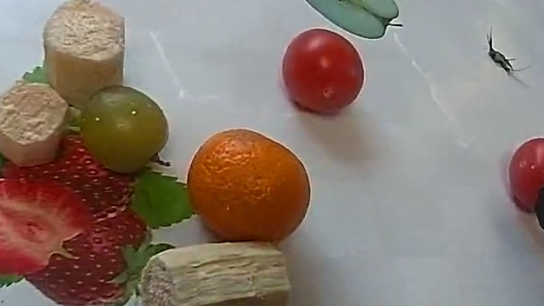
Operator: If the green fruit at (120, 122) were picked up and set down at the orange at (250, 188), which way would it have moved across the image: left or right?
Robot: right
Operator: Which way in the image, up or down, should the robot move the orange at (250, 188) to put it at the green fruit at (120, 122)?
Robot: up
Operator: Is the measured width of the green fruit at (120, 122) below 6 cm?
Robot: Yep
